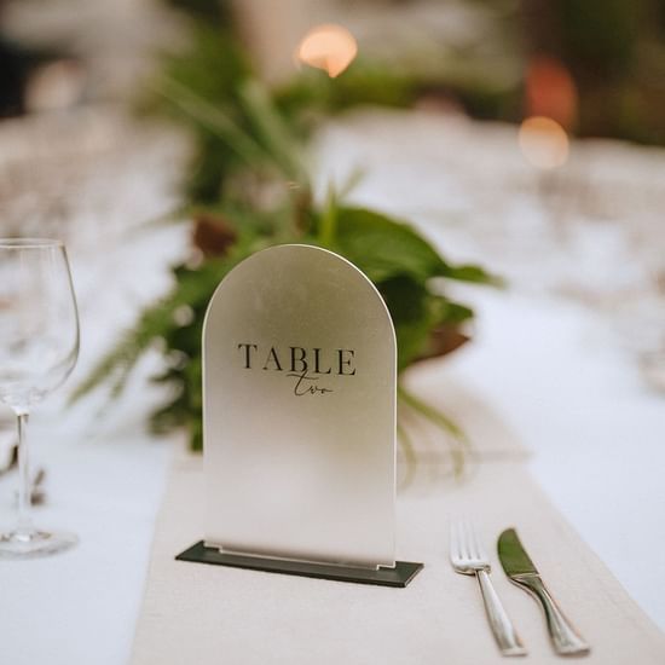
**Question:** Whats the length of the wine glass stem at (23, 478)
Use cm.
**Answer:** 8.1 cm.

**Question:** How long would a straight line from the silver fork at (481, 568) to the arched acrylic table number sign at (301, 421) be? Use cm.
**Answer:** 14.6 cm.

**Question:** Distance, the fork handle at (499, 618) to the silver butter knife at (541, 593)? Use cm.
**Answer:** 4.2 cm.

